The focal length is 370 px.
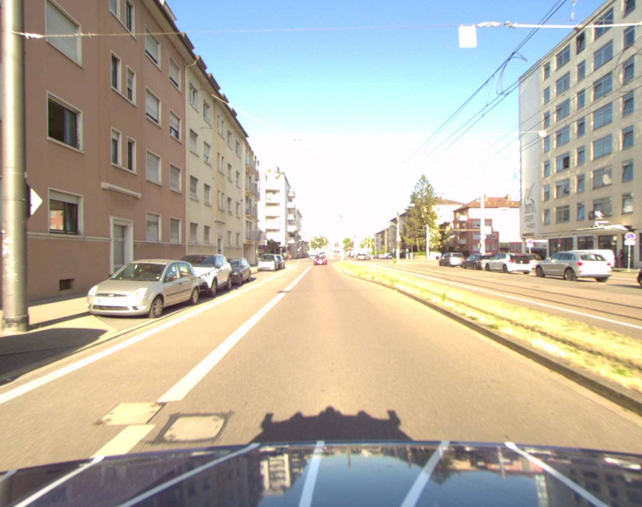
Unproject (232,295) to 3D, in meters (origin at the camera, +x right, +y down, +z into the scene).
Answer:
(-3.86, 1.81, 15.88)

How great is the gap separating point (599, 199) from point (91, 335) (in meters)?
41.6

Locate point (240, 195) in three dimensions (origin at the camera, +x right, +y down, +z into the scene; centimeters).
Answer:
(-830, -585, 3768)

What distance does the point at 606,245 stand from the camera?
3530cm

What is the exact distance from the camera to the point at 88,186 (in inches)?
545

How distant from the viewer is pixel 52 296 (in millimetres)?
11925

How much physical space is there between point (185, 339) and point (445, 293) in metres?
10.5

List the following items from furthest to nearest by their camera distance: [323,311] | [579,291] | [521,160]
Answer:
[521,160] > [579,291] > [323,311]

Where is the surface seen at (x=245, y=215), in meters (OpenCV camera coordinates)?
(-8.35, -4.18, 40.53)

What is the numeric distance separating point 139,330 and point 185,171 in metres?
16.8

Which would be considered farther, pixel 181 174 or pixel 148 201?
pixel 181 174

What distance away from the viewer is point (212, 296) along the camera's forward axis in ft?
45.3

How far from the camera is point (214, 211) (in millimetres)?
29027

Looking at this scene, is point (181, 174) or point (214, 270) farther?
point (181, 174)

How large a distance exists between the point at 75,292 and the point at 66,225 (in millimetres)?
2403

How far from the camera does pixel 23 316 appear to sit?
721 centimetres

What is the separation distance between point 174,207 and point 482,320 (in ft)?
59.9

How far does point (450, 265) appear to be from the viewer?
1563 inches

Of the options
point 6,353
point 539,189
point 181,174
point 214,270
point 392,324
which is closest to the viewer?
point 6,353

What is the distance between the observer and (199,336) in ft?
25.5

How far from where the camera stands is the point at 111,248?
49.6ft

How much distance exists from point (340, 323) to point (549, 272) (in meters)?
18.1

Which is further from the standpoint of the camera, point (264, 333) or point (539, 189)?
point (539, 189)
